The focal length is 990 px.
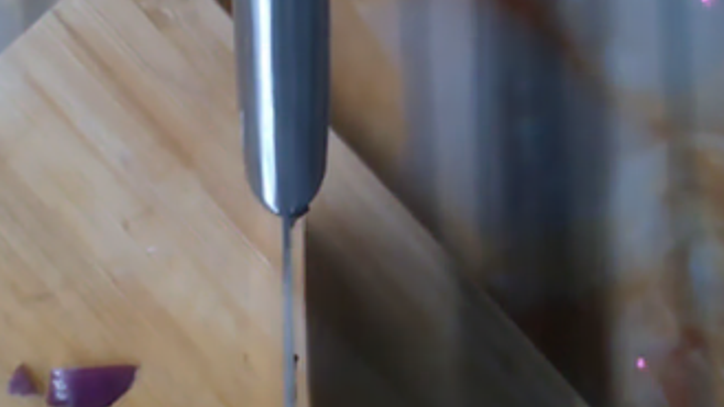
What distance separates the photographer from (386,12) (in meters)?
0.316

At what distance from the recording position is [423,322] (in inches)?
11.49

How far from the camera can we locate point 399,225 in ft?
0.965

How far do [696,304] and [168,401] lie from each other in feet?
0.535

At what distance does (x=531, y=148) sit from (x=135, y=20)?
128mm

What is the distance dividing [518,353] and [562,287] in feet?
0.099

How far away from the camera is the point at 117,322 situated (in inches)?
11.37

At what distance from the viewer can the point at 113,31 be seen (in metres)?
0.297

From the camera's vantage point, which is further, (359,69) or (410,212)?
(359,69)

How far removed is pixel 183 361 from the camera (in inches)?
11.35

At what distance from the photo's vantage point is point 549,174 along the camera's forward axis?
1.028ft

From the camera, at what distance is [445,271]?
293mm

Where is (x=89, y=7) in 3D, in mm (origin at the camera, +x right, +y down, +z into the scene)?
(-82, -59, 297)

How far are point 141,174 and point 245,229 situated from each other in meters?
0.035

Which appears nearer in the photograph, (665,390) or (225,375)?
(225,375)

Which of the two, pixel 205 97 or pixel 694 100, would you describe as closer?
pixel 205 97

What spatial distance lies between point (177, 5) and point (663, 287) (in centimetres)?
17.2

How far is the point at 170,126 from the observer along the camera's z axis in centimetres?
29.5

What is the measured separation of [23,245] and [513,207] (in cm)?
15.0

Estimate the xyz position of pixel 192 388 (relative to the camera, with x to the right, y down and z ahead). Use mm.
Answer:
(-50, 54, 288)

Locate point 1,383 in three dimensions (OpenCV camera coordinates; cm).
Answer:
(-10.5, 5.3, 28.6)
